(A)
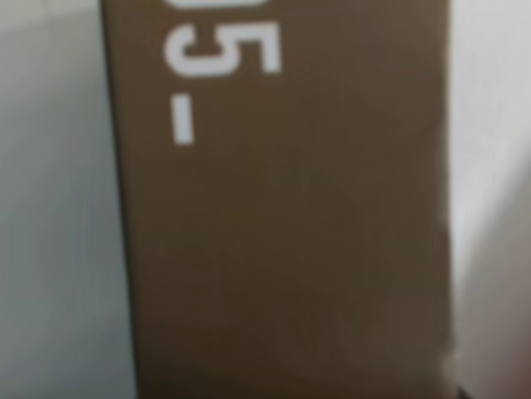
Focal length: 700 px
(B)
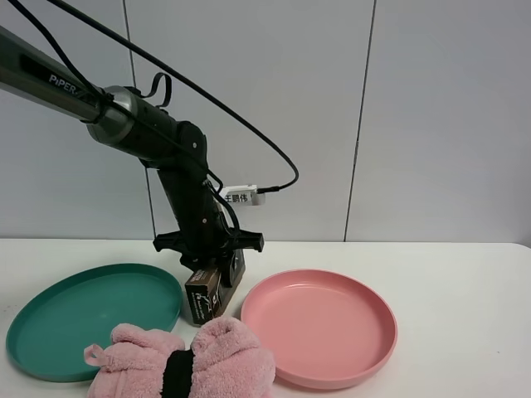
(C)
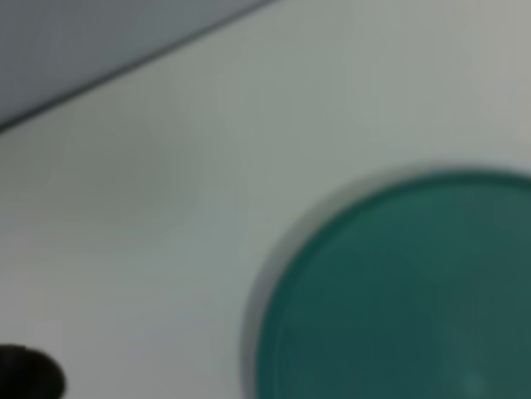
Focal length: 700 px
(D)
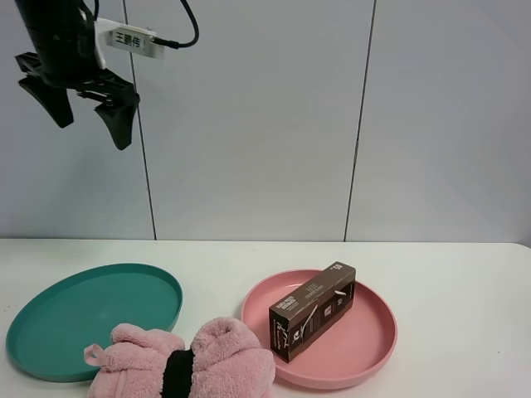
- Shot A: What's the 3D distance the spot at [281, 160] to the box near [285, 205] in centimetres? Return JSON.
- {"result_cm": 0.5}
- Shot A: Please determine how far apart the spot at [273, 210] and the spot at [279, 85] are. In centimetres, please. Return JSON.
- {"result_cm": 1.2}
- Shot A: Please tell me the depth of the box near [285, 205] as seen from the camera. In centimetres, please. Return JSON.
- {"result_cm": 6.9}
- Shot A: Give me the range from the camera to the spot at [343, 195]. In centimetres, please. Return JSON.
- {"result_cm": 6.9}
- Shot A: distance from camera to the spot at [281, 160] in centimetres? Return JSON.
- {"result_cm": 6.9}
